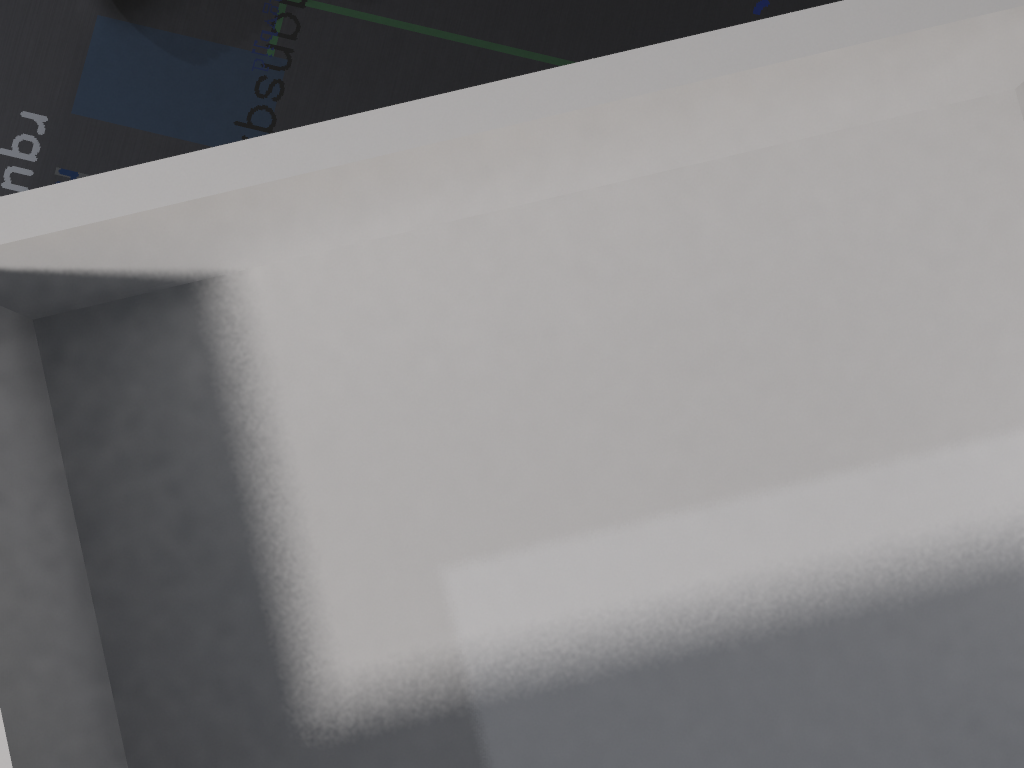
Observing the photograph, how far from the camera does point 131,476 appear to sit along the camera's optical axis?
31.9 cm

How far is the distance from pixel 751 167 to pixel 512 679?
0.116 m

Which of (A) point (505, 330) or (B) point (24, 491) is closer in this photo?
(B) point (24, 491)

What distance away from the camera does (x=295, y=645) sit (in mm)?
316

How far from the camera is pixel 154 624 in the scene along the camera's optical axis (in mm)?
316

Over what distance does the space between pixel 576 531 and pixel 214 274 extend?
90 millimetres

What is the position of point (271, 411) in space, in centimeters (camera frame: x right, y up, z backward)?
(-4.9, -0.6, -32.0)

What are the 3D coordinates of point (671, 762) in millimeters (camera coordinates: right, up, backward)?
(32, -76, -314)

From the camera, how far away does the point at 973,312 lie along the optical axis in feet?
1.058

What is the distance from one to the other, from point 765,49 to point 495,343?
0.296ft

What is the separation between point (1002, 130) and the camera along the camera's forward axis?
0.326 meters

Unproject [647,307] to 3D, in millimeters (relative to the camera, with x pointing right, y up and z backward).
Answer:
(28, 16, -322)

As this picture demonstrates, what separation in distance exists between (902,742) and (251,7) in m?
0.202

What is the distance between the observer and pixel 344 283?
323 millimetres

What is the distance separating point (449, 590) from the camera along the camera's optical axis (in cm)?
31.7

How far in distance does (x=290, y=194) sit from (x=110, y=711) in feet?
0.373

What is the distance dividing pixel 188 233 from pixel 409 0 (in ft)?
0.273

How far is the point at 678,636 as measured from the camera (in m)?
0.316

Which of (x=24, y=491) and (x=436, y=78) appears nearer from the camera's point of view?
(x=24, y=491)

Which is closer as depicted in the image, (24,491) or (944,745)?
(24,491)

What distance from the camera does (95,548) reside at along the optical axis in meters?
0.318
